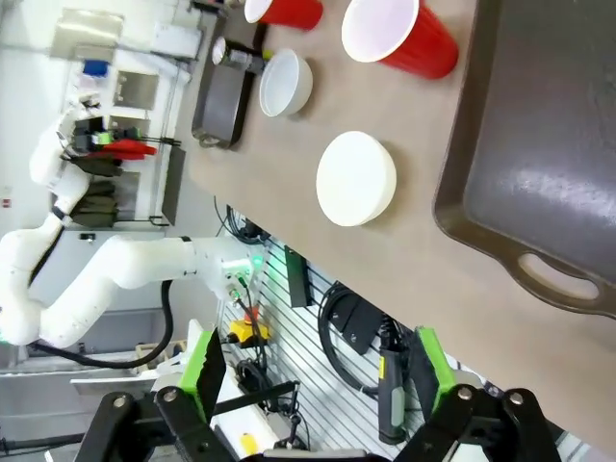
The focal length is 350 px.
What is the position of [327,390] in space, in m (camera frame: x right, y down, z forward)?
(0.041, 0.333, 0.720)

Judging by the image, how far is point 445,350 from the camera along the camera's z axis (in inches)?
13.90

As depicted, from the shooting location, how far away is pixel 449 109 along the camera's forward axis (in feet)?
1.137

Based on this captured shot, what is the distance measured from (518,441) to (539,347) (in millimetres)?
262

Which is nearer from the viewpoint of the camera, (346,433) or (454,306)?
(454,306)

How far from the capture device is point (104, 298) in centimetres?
71.7

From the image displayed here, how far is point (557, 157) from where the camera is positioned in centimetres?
25.4

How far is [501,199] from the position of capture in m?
0.303

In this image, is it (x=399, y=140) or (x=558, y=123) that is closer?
(x=558, y=123)

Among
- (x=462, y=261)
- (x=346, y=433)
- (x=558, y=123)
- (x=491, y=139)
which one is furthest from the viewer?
(x=346, y=433)

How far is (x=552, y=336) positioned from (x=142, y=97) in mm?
3216

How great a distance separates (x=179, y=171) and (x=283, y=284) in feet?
8.833

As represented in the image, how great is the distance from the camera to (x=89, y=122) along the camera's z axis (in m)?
0.658

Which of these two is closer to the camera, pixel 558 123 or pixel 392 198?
pixel 558 123

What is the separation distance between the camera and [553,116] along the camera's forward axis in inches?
9.93

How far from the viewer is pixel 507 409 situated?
3.20 inches

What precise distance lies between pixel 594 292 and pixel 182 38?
3.076m

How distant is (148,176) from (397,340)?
3427 mm

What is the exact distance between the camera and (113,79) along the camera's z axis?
7.885 ft

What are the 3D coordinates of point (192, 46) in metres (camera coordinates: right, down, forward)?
(-0.983, -1.615, 2.523)

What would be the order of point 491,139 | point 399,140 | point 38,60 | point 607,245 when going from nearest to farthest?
point 607,245 < point 491,139 < point 399,140 < point 38,60

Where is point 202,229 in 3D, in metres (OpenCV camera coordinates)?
(-0.829, -0.071, 2.646)

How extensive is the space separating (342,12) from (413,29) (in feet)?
0.908
